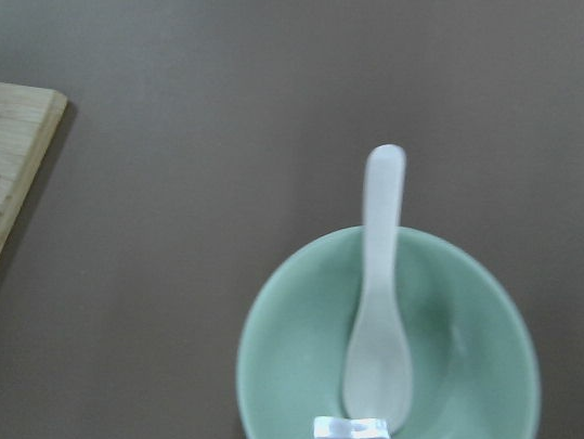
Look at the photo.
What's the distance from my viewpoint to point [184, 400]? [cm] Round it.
Approximately 32 centimeters.
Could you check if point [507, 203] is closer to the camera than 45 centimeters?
Yes.
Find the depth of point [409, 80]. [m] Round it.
0.32 meters from the camera.
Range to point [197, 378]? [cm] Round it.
It's about 32 centimeters away.
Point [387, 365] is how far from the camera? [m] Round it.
Approximately 0.27 meters.
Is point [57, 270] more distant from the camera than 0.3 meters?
Yes.
